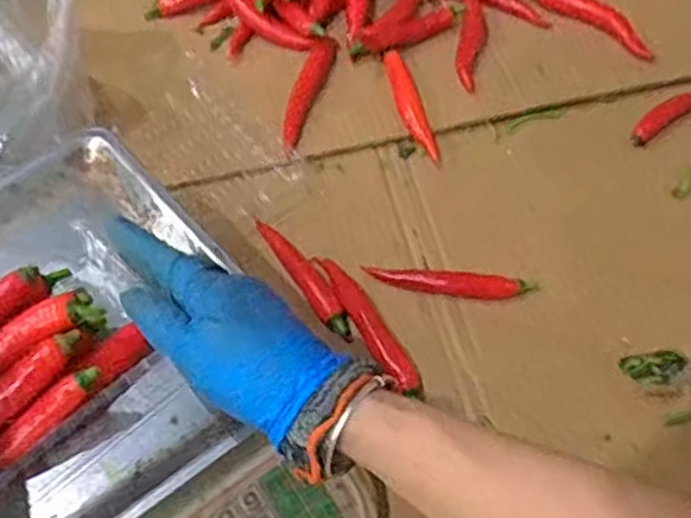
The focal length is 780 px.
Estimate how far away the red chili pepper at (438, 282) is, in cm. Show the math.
Endpoints: (368, 275), (532, 290)
True size ≈ 12.4 cm
Size in pixels = sqrt((532 - 368)^2 + (290 - 275)^2) = 165 px
Distance = focal length * true size / size in pixels = 780 * 12.4 / 165 = 58.6 cm
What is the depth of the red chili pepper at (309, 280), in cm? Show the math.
Endpoints: (268, 223), (352, 340)
True size ≈ 11.0 cm
Size in pixels = sqrt((352 - 268)^2 + (340 - 223)^2) = 144 px
Distance = focal length * true size / size in pixels = 780 * 11.0 / 144 = 59.6 cm
